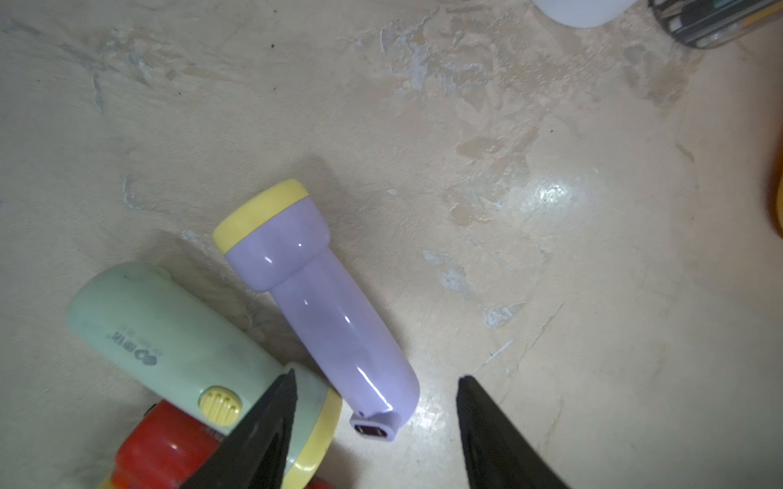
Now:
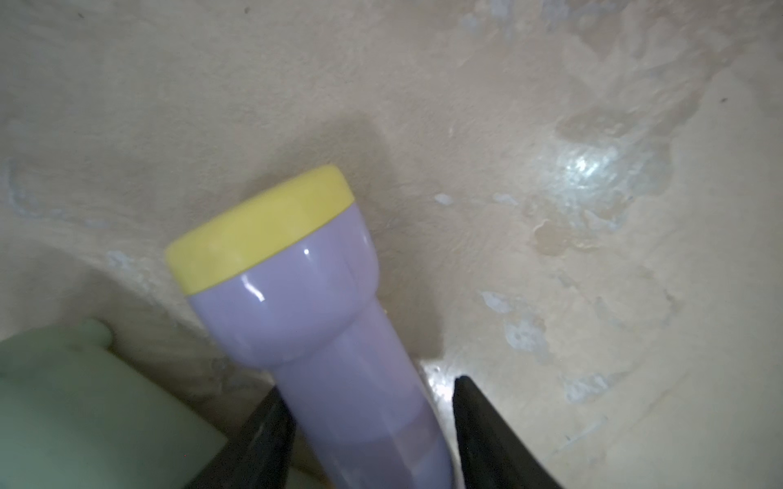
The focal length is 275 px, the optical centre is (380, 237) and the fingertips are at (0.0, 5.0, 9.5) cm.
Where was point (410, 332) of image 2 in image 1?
[378, 279]
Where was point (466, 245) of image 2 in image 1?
[409, 220]
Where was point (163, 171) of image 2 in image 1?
[221, 179]
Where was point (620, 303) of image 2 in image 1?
[511, 256]
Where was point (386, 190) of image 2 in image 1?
[357, 187]
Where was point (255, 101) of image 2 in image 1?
[278, 137]
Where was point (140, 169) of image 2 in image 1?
[207, 178]
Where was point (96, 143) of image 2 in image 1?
[181, 164]
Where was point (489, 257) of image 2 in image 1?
[424, 228]
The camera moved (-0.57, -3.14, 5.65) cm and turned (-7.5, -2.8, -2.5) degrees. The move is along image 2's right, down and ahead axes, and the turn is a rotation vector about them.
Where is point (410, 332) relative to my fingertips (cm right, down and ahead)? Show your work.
Same point in image 1: (378, 279)
Lens distortion: small
Corrected for the turn = (378, 279) rotated by (7.5, 2.8, 2.5) degrees = (390, 243)
Disparity in y = 243 − 332 = -89 px
Pixels from centre = 243 − 237 = 6 px
Depth = (focal length × move down − pixels from centre × move ahead) / disparity = (275 × (-3.14) − 6 × 5.65) / (-89) = (-863.5 − 33.9) / (-89) = -897.4 / (-89) = 10.1 cm
Right of the camera ≈ 1.1 cm
Down from the camera ≈ 3.3 cm
From the fingertips = (right, down, depth) − fingertips = (1.1, 3.3, 10.1) − (0.0, 5.0, 9.5) = (1.1, -1.7, 0.6) cm
Between the fingers? maybe
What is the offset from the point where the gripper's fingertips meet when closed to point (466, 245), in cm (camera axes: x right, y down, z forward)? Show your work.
Same point in image 1: (409, 220)
Lens distortion: small
Corrected for the turn = (409, 220) rotated by (7.5, 2.8, 2.5) degrees = (425, 185)
Disparity in y = 185 − 245 = -60 px
Pixels from centre = 185 − 237 = -52 px
Depth = (focal length × move down − pixels from centre × move ahead) / disparity = (275 × (-3.14) − (-52) × 5.65) / (-60) = (-863.5 − (-293.8)) / (-60) = -569.7 / (-60) = 9.5 cm
Right of the camera = (x − centre x) × depth / focal length = (466 − 380) × 9.5 / 275 = 3.0 cm
Down from the camera = (y − centre y) × depth / focal length = (245 − 237) × 9.5 / 275 = 0.3 cm
From the fingertips = (right, down, depth) − fingertips = (3.0, 0.3, 9.5) − (0.0, 5.0, 9.5) = (3.0, -4.7, 0.0) cm
Between the fingers? no
